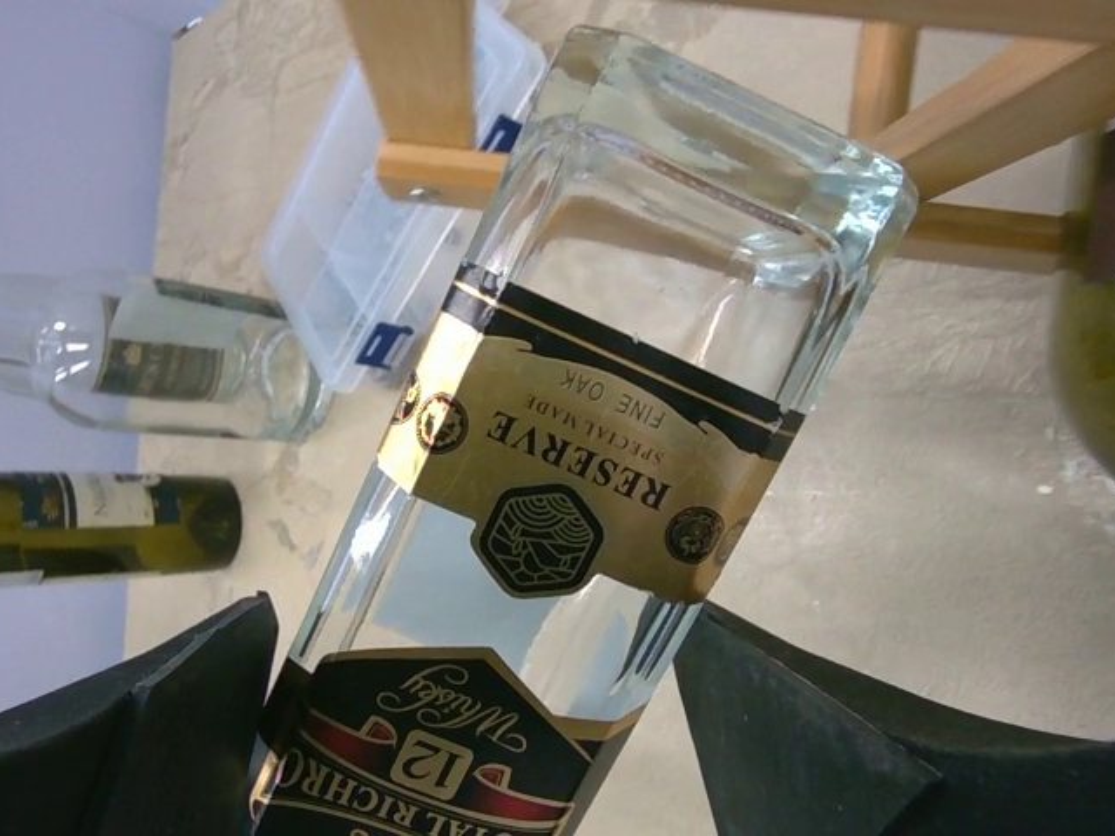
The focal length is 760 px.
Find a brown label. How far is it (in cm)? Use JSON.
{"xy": [565, 436], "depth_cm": 10.9}
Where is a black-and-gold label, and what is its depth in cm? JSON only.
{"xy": [422, 748], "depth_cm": 11.5}
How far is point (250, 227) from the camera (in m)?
0.592
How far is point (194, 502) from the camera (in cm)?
54.9
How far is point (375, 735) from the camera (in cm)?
11.4
